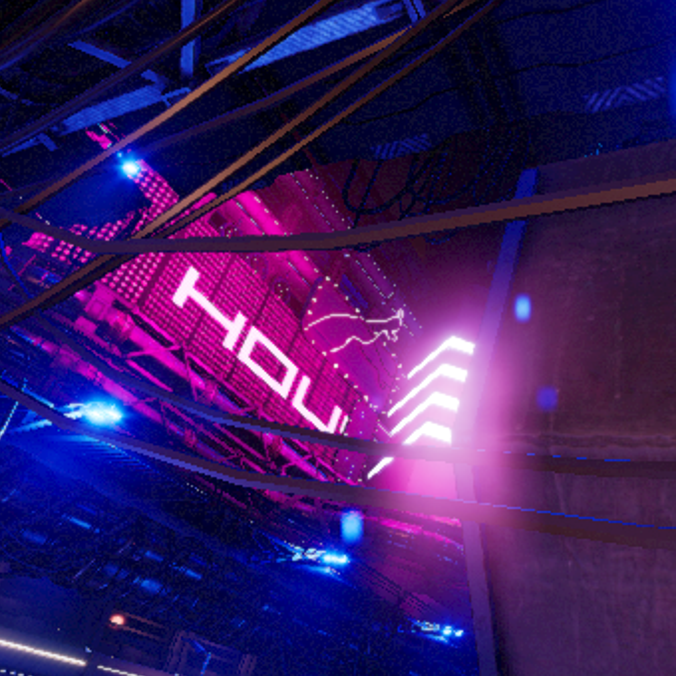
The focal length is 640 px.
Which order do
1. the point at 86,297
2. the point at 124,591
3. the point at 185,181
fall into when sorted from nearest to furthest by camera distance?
the point at 185,181 < the point at 124,591 < the point at 86,297

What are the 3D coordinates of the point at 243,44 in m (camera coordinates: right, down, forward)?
(-0.79, -2.65, 6.39)

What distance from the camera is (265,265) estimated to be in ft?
123

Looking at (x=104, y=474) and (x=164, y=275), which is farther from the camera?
(x=164, y=275)

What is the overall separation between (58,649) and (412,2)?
2808 centimetres

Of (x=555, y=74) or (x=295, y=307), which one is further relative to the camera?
(x=295, y=307)

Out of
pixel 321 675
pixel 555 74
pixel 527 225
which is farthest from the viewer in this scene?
pixel 321 675

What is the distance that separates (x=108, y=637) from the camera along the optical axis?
2907 cm

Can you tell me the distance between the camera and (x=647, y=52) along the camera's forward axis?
384 inches

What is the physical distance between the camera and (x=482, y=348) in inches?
178

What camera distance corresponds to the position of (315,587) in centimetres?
1989

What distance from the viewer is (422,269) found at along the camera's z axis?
6016cm

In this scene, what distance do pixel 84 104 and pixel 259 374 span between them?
1200 inches

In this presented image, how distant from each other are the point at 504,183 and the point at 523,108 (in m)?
54.5

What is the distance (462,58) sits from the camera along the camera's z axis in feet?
36.5

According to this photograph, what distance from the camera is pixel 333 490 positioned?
51.0 inches

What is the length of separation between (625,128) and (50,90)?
67.1m

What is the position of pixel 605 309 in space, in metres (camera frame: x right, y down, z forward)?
(1.87, -0.20, 4.21)

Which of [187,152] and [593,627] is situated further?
[187,152]

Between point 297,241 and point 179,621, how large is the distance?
66.9 feet

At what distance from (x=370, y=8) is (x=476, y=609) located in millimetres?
4803

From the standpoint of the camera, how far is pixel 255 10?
24.4 feet

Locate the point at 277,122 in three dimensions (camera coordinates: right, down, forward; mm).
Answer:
(-1084, -4303, 13854)
